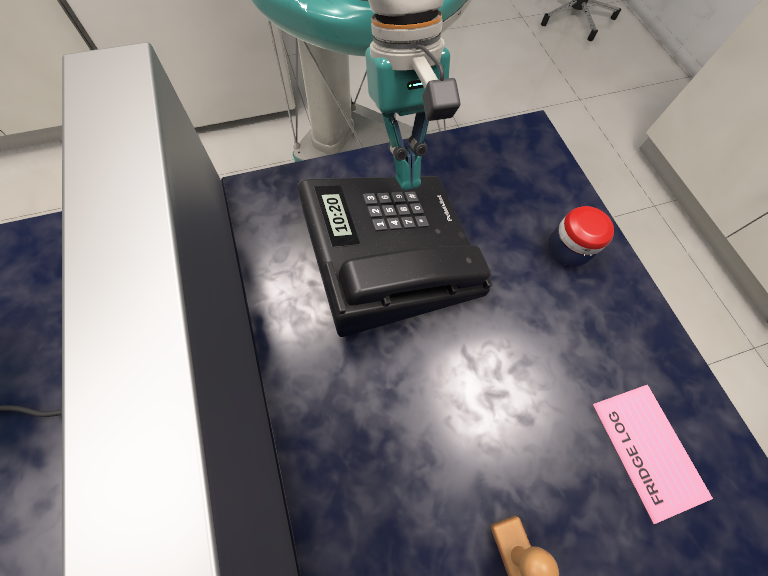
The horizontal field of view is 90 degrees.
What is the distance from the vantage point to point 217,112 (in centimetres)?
160.3

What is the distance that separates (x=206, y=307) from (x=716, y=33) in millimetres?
2602

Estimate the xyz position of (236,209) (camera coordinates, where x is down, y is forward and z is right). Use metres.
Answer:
(-0.109, 0.537, -0.205)

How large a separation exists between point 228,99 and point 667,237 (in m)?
1.873

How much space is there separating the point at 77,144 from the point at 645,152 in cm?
207.9

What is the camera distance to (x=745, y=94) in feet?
4.207

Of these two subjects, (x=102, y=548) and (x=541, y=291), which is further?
(x=541, y=291)

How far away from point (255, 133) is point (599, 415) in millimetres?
1702

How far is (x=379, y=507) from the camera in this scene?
0.401 metres

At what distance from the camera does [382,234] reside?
471mm

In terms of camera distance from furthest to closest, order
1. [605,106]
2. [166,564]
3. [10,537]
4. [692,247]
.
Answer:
1. [605,106]
2. [692,247]
3. [10,537]
4. [166,564]

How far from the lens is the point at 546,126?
24.78 inches

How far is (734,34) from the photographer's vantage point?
4.159 feet

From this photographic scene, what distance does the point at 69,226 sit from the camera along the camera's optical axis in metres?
0.290

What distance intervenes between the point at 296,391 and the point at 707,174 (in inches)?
69.32

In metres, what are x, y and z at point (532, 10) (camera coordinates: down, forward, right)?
(-1.539, 2.145, 0.824)

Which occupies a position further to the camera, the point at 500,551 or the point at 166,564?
the point at 500,551

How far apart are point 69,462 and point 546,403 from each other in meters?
0.438

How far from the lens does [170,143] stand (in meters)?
0.347

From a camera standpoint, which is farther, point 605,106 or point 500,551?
point 605,106

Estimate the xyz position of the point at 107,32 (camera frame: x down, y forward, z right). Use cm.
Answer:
(-81.5, 123.4, -88.2)

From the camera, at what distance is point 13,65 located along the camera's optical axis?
129.5cm

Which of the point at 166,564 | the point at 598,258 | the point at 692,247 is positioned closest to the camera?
the point at 166,564
